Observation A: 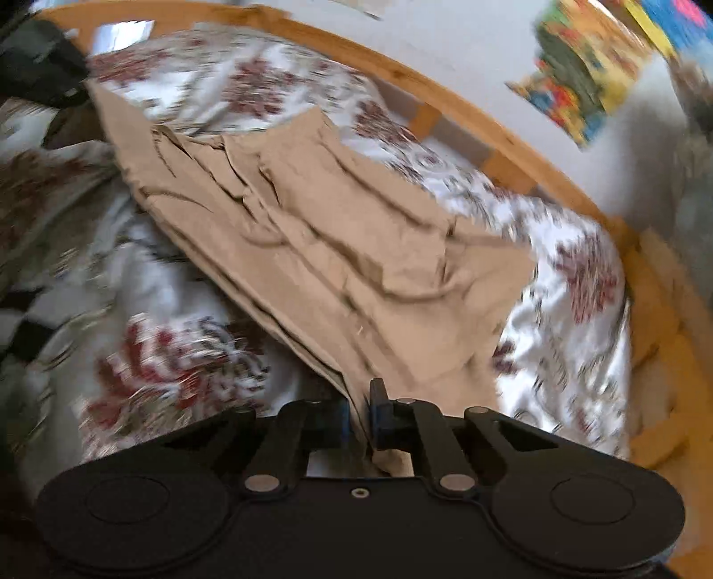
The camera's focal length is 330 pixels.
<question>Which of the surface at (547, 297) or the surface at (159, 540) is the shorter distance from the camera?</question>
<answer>surface at (159, 540)</answer>
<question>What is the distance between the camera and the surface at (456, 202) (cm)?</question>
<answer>54.3</answer>
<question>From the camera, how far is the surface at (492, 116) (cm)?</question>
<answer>65.0</answer>
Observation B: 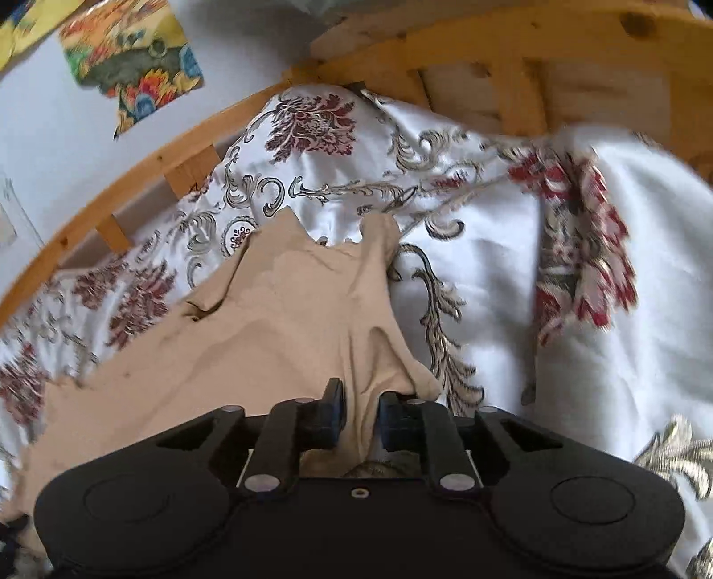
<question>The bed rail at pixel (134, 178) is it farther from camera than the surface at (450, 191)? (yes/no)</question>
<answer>Yes.</answer>
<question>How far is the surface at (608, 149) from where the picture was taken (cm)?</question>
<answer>11.8</answer>
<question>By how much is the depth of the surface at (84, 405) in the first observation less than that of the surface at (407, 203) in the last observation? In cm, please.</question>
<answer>11.3</answer>
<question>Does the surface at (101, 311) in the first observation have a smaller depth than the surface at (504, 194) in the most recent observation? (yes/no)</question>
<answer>No.</answer>
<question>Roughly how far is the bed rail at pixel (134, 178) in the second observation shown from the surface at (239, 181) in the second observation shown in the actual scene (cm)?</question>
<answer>28.7</answer>
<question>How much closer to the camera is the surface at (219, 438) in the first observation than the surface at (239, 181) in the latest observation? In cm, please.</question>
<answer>39.9</answer>
